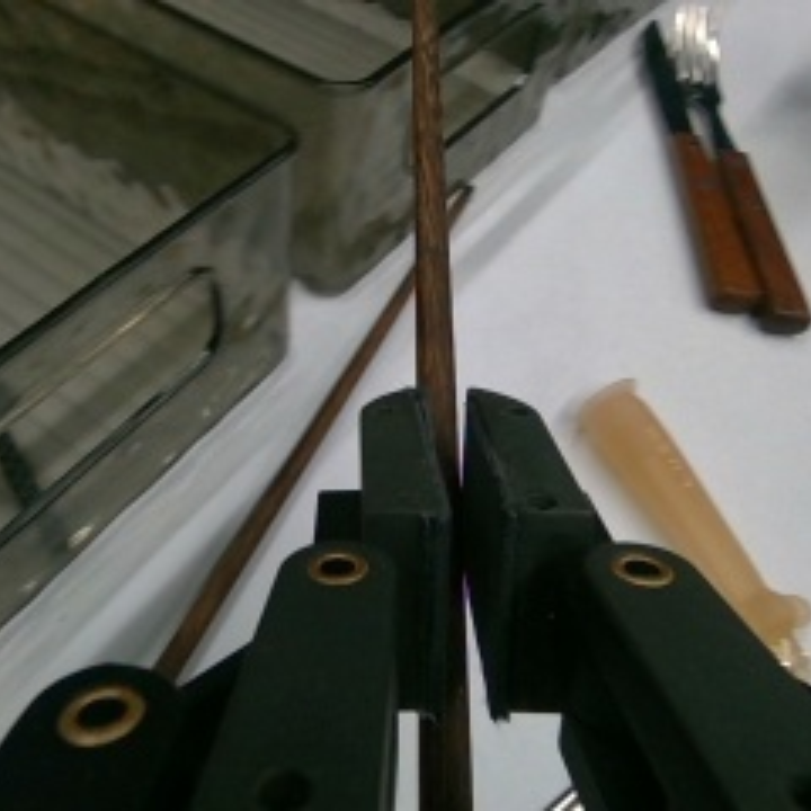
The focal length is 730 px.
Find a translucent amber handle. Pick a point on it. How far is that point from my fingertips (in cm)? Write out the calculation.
Where the fingertips would meet: at (445, 446), depth ≈ 11.2 cm
Translucent amber handle: at (623, 430), depth ≈ 20.8 cm
Ahead = object depth - fingertip depth = 20.8 - 11.2 = 9.6 cm
Right of the fingertips ≈ 6.0 cm
Down from the fingertips ≈ 0.1 cm
Distance = √(ahead² + right² + down²) = √(9.6² + 6.0² + 0.1²) = 11.3 cm
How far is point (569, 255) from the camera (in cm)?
27.0
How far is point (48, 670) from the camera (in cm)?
16.8
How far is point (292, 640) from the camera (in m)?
0.061
